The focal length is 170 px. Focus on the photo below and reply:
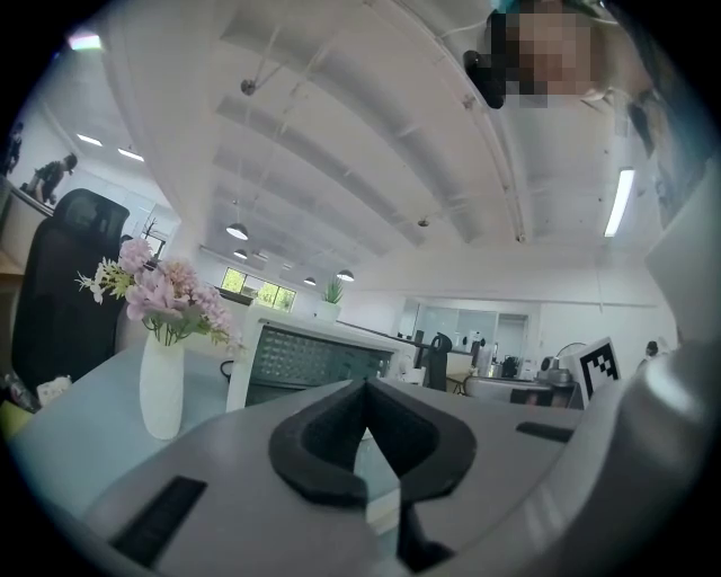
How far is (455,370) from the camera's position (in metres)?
1.78

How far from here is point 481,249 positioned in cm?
333.4

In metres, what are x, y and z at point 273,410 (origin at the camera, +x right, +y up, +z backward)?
(-0.040, -0.053, -0.062)

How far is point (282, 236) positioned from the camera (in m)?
4.72

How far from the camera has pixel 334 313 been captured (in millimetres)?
418

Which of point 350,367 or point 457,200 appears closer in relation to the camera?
point 350,367

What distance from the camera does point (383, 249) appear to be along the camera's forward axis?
16.231 ft

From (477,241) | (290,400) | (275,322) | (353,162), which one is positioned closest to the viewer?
(290,400)

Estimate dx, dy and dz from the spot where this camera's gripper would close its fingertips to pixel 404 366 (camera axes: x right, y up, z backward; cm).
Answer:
(10.2, -14.2, -30.6)

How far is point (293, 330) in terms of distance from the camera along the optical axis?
0.894 ft

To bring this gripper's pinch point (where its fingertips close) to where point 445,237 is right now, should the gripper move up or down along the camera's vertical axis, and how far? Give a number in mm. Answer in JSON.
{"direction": "up", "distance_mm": 1360}

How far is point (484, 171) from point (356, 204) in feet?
8.49

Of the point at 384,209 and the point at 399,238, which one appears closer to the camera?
the point at 384,209

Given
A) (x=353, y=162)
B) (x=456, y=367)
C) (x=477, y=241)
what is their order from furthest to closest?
(x=477, y=241) → (x=353, y=162) → (x=456, y=367)

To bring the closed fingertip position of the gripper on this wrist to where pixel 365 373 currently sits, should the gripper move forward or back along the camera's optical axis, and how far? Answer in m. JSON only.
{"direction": "forward", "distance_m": 0.308}

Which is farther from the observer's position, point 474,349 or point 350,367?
point 474,349

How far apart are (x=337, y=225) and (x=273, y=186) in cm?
182.4

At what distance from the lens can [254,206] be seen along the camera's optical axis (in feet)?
12.20

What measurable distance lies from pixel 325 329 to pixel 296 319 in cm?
5.5

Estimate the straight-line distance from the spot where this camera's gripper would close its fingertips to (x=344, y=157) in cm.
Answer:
348.1

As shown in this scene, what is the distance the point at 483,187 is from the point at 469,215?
30.83 inches

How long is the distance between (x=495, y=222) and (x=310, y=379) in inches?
156.85

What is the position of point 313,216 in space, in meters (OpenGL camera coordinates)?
(-1.240, 1.906, -4.000)

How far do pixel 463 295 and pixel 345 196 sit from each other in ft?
10.95

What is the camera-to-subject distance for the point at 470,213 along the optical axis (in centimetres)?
287.3

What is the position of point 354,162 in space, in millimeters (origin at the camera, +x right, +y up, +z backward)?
(-154, 2331, -2625)

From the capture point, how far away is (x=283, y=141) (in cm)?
225.4
